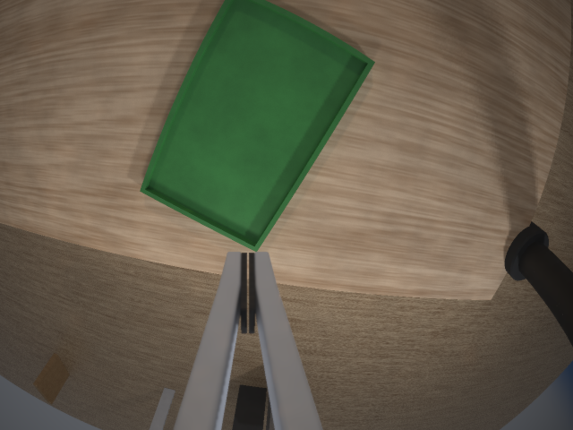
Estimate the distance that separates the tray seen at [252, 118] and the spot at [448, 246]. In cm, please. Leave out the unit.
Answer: 29.5
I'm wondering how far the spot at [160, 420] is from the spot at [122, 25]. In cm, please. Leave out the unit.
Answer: 237.5
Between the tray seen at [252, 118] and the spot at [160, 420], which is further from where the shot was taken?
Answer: spot at [160, 420]
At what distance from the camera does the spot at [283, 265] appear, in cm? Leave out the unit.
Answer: 34.8
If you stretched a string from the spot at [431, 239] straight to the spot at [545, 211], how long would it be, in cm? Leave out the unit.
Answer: 163.7
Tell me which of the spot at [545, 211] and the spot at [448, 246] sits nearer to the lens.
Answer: spot at [448, 246]
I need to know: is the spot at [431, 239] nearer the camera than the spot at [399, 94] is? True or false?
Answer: False
